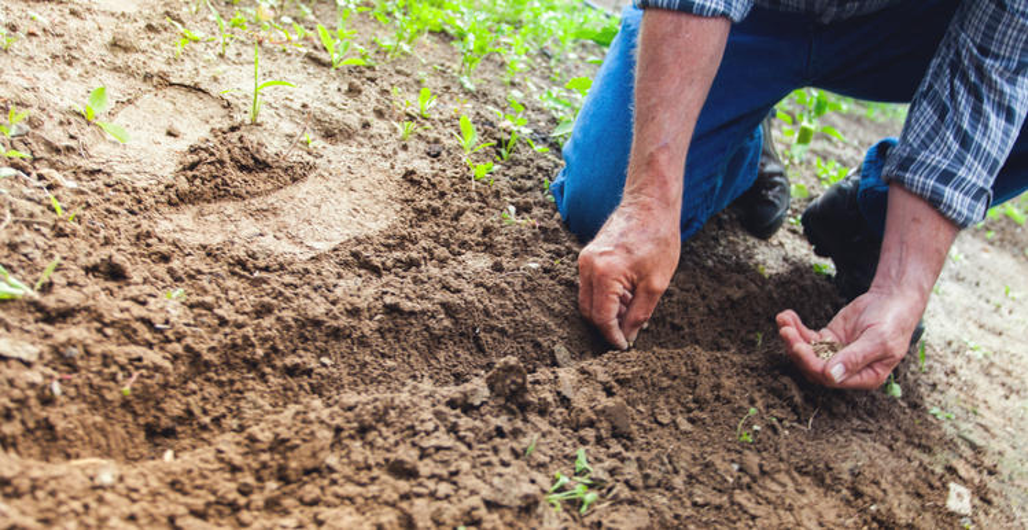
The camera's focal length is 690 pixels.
Input: Please compute the straight-line distance between the shirt cuff near x=939, y=184 and the green sprout near x=258, y=88.
Output: 77.0 centimetres
Input: Could you estimate how far the shirt cuff near x=939, y=184 is from the camera?
Output: 75.9 centimetres
Input: Tell me if the green sprout near x=258, y=88 is nearer to the camera than 100 centimetres.
Output: Yes
Input: Let me know the depth of the spot at x=671, y=364.
Output: 70.9 centimetres
Input: what depth is the spot at x=404, y=451 at
Output: 55.3 centimetres
Input: How far is the spot at x=76, y=172 from where the picture was taken?
Output: 68.4 centimetres
Input: Find the depth of the spot at x=430, y=198.
Output: 84.3 centimetres
